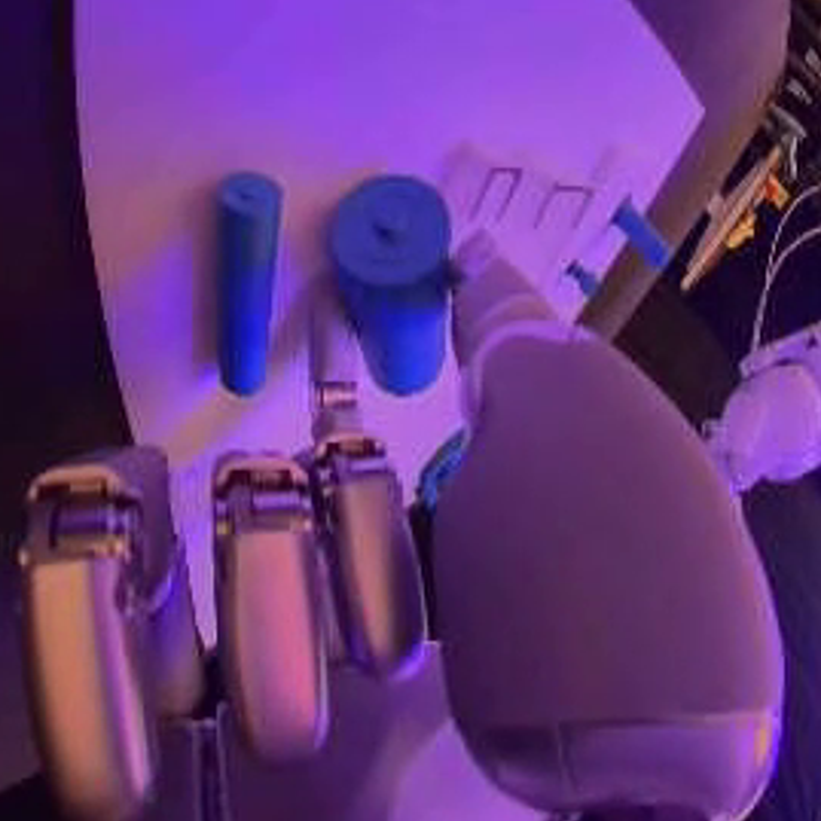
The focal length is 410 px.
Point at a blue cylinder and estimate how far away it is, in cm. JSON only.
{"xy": [251, 206], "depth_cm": 7.8}
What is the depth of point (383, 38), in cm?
8.5
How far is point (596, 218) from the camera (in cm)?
24.0
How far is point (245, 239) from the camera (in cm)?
8.0
